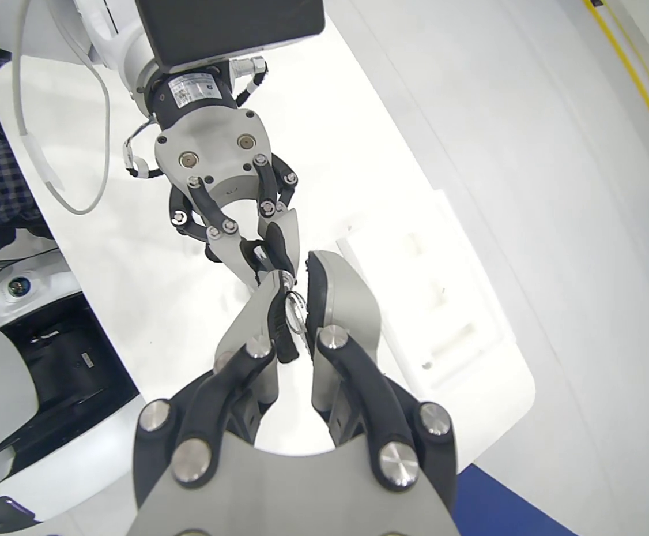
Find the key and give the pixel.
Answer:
(291,311)

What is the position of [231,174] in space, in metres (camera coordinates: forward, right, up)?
(0.176, -0.061, 0.061)

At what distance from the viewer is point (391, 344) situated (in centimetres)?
47.6

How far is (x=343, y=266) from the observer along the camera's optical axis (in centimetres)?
11.3

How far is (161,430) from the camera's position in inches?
2.46

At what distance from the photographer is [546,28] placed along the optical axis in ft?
5.312

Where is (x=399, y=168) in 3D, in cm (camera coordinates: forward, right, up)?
(51.6, 13.6, 18.3)

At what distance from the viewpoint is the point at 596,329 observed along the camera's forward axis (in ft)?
4.616

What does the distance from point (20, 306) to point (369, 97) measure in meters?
0.871

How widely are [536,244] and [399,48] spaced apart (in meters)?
1.172

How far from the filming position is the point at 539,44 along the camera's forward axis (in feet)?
5.185

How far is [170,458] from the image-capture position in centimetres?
5.9

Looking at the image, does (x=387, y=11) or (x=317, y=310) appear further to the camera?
(x=387, y=11)

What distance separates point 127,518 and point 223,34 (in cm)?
137.8

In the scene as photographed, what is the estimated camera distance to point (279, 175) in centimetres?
19.2

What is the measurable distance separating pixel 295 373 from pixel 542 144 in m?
1.786

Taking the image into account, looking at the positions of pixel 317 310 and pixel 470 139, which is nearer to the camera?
pixel 317 310

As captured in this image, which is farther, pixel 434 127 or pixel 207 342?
pixel 434 127
